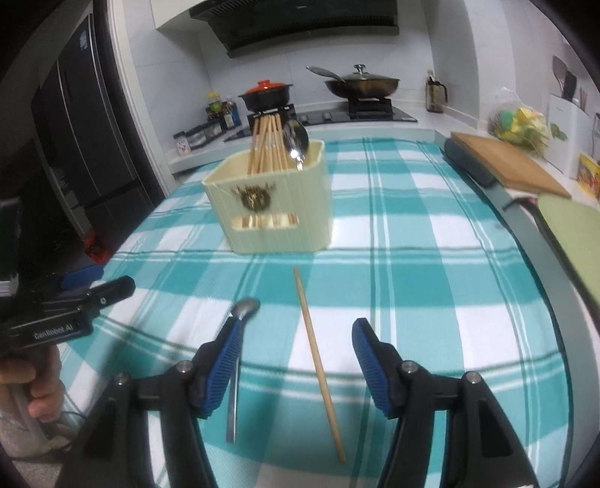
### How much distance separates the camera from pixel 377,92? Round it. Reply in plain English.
Roughly 0.67 m from the viewpoint.

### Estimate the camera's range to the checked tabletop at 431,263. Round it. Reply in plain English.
About 0.26 m from the camera.

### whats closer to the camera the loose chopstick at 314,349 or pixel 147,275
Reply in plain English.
Should be the loose chopstick at 314,349.

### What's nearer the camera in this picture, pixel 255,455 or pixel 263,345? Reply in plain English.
Looks like pixel 255,455.

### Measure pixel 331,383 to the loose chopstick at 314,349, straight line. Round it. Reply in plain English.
They're about 0.04 m apart.

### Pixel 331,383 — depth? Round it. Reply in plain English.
0.19 m from the camera.

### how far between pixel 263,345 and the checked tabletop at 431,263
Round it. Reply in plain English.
They're about 0.23 m apart.

